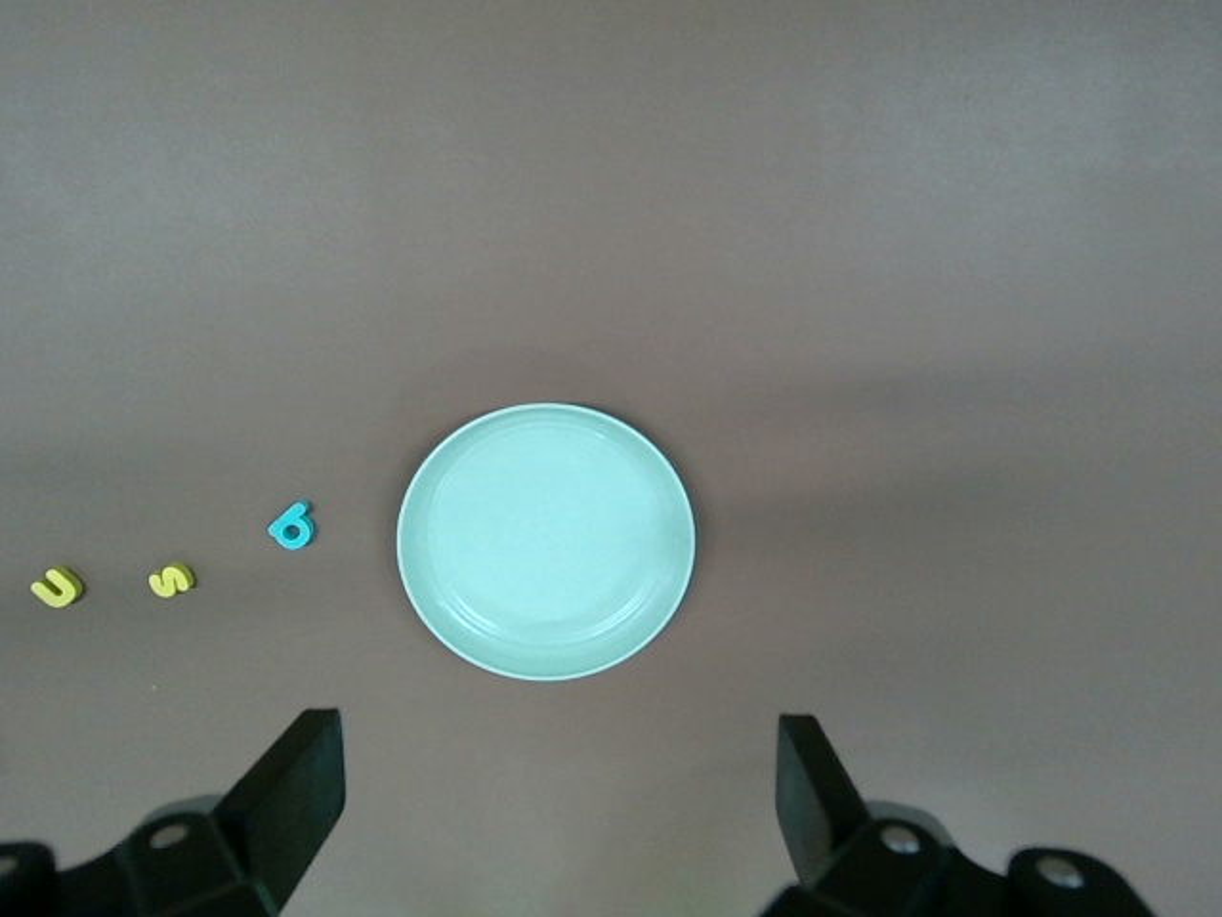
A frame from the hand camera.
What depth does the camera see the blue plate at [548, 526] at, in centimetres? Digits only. 51.0
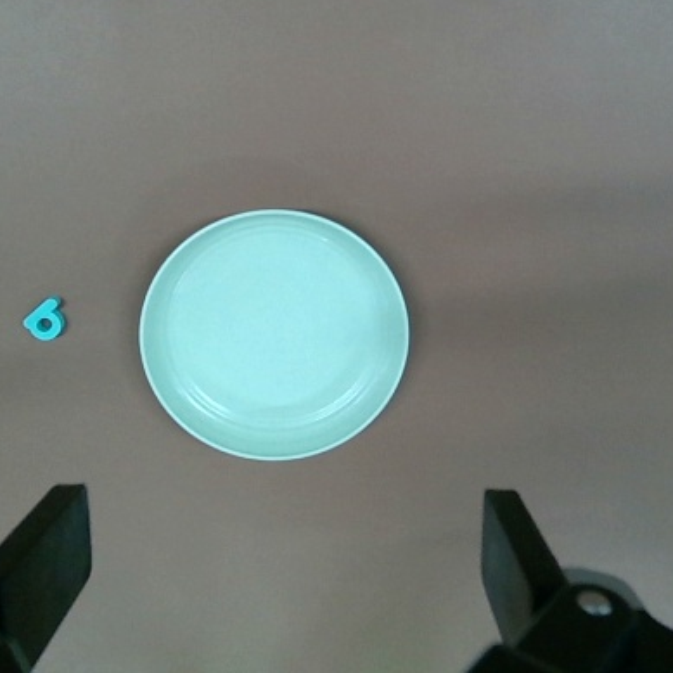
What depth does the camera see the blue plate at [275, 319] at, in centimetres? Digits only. 51.1
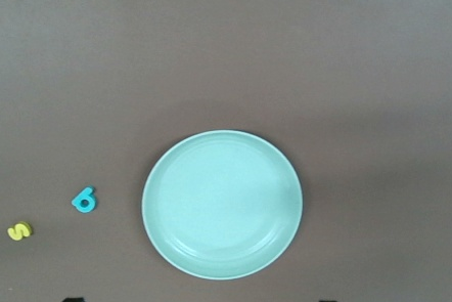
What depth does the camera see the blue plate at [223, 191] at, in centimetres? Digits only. 50.6
